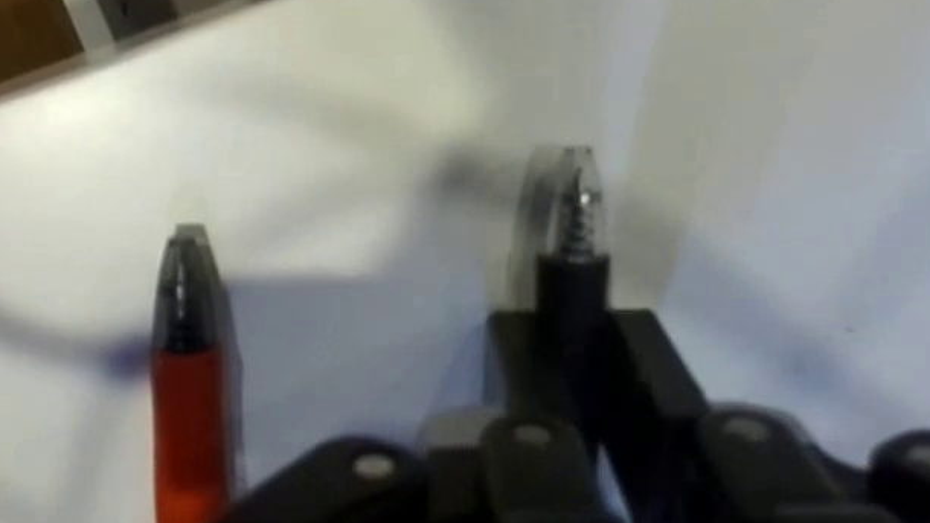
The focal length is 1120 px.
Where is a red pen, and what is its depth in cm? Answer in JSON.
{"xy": [189, 441], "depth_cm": 15.8}
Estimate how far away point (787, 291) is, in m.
0.175
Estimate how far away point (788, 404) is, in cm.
18.1
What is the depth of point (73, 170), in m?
0.159
